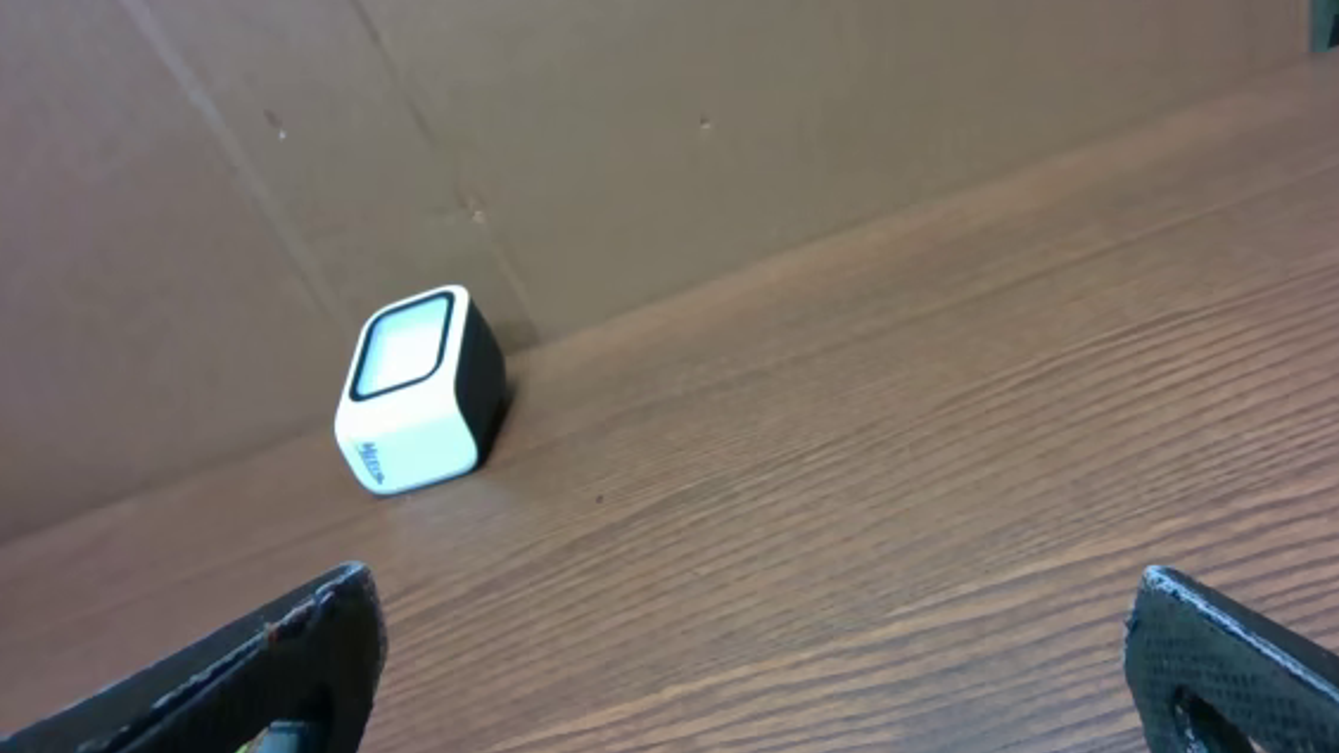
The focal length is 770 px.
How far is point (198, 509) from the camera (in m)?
0.61
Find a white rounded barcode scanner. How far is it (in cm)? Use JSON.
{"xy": [421, 400], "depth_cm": 49.1}
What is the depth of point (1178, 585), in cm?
8.4
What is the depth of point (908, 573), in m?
0.32
